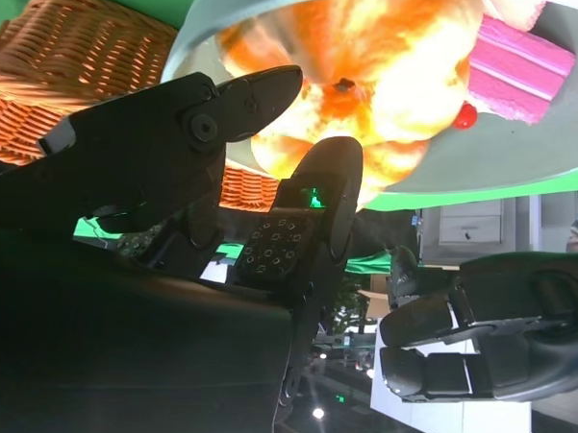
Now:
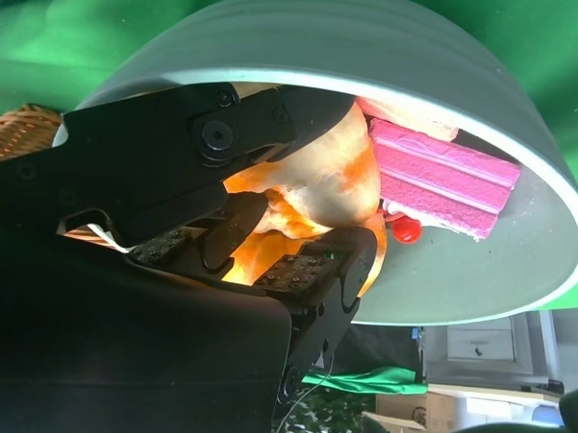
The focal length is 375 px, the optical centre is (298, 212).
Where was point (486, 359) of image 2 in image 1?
[474, 242]
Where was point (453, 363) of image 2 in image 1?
[444, 247]
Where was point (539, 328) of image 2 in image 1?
[526, 213]
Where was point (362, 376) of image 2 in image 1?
[366, 259]
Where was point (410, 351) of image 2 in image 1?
[409, 236]
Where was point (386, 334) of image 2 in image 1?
[387, 221]
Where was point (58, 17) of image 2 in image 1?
out of view
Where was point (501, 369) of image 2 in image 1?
[488, 250]
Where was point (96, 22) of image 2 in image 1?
out of view
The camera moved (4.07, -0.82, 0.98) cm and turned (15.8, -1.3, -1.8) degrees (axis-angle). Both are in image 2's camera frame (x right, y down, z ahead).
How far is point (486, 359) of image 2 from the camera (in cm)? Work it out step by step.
Match in image 1: (474, 242)
Lens distortion: small
Without the rotation = (474, 242) rotated by (-15.8, 1.3, 1.8) degrees = (494, 359)
Disparity in x = 494 − 486 = 8 px, too small to triangulate
Estimated depth ≈ 188.7 cm
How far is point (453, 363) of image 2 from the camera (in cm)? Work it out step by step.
Match in image 1: (444, 247)
Lens distortion: small
Without the rotation = (444, 247) rotated by (-15.8, 1.3, 1.8) degrees = (462, 363)
Disparity in x = 462 − 453 = 9 px, too small to triangulate
Estimated depth ≈ 199.1 cm
